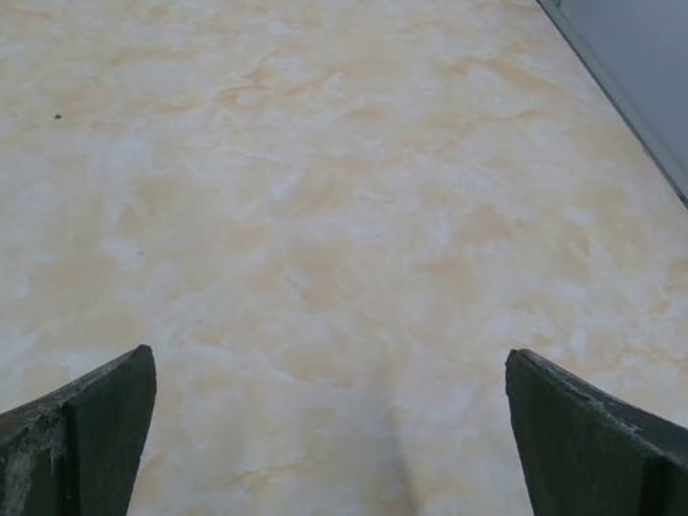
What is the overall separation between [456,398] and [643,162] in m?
0.202

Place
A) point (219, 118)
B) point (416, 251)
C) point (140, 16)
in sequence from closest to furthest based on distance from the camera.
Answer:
point (416, 251) → point (219, 118) → point (140, 16)

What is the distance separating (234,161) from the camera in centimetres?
31.0

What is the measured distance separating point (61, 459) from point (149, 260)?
0.176 meters

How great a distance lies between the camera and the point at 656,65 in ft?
1.420

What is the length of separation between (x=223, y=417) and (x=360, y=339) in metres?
0.065

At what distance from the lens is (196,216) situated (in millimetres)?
283

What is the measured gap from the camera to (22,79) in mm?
339

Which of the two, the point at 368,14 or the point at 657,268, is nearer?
the point at 657,268

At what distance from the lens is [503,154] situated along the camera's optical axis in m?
0.334

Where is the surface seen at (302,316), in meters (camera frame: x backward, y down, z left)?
(-0.252, 0.026, 0.018)

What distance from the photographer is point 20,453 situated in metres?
0.084

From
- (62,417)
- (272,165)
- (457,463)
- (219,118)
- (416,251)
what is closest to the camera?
(62,417)

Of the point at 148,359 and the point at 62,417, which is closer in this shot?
the point at 62,417

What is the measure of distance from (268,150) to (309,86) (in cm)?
6.5

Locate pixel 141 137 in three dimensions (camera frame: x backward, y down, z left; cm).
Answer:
(-31.6, -6.5, 10.9)

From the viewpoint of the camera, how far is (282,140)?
325mm

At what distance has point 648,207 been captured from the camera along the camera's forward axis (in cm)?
31.5

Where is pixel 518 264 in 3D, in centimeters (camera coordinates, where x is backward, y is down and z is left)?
(-28.1, 0.3, -8.5)

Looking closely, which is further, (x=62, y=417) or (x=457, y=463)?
(x=457, y=463)

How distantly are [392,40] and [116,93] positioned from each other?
18.3 centimetres

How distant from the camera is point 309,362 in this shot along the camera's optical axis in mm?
238

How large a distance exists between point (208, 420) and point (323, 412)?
44 millimetres
